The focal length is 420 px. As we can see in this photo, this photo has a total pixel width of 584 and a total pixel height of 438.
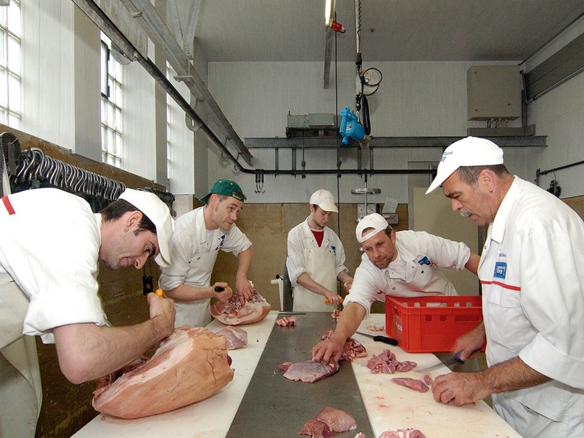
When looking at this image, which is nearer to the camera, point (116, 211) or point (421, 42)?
point (116, 211)

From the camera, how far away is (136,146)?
15.4 ft

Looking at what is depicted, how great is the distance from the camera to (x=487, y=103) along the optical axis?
624 cm

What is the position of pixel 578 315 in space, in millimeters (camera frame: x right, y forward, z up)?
(1073, 1555, -360)

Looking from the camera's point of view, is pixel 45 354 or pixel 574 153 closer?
pixel 45 354

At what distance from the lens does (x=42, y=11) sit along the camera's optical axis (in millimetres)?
3018

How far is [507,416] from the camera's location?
75.3 inches

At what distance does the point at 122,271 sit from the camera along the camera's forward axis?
3.68 metres

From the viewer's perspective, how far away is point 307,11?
5.39 meters

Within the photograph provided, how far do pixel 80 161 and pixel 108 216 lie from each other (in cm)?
147

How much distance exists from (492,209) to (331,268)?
2.90 meters

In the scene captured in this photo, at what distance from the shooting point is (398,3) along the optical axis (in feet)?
17.0

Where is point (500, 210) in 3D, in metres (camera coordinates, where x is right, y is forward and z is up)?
(0.95, 1.89, 0.04)

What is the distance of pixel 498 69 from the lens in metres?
6.29

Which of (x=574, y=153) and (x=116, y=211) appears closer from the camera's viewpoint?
(x=116, y=211)

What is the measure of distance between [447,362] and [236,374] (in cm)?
113

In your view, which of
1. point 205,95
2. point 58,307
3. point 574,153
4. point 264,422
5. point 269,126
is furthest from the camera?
point 269,126

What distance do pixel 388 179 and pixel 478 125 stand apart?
1.78m

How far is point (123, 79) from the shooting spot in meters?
4.71

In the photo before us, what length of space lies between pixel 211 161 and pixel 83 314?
557 cm

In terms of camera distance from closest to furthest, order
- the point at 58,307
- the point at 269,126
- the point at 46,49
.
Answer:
the point at 58,307 → the point at 46,49 → the point at 269,126

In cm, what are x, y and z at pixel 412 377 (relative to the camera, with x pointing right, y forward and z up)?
(61, 210, -79)

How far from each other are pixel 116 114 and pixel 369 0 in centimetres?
326
